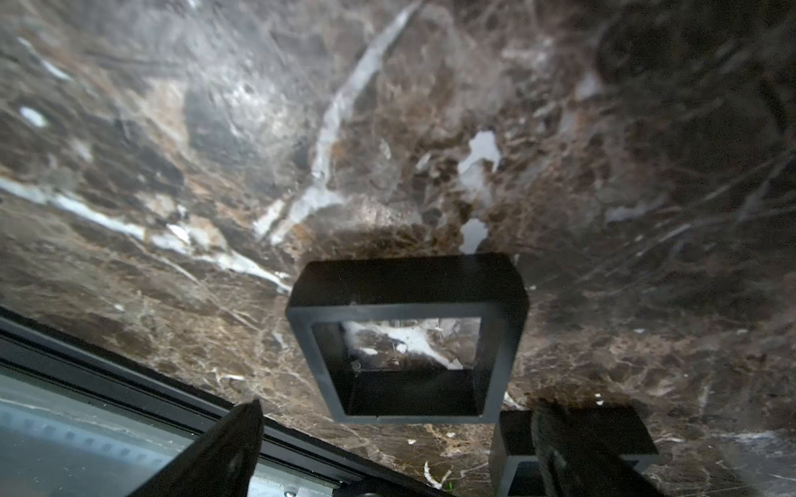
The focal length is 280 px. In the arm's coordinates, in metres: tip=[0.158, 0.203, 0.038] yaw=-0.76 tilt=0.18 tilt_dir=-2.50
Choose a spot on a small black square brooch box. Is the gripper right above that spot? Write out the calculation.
Small black square brooch box: at (407, 288)
Going straight down, the gripper lands at: (398, 339)
Error right in the picture ≈ 0.003 m
Error up in the picture ≈ 0.042 m
Picture right, in the arm's axes = (cos(yaw), sin(yaw)) = (cos(-0.76), sin(-0.76)) = (0.725, -0.689)
Picture up, in the arm's axes = (-sin(yaw), cos(yaw)) = (0.689, 0.725)
Move = error right × picture right + error up × picture up = 0.003 × (0.725, -0.689) + 0.042 × (0.689, 0.725) = (0.031, 0.028) m
New position = tip + move = (0.158, 0.203) + (0.031, 0.028) = (0.189, 0.231) m
Length of the move = √(0.031² + 0.028²) = 0.042 m
Lined up (within 0.02 m)? 0.042 ≥ 0.02, so no
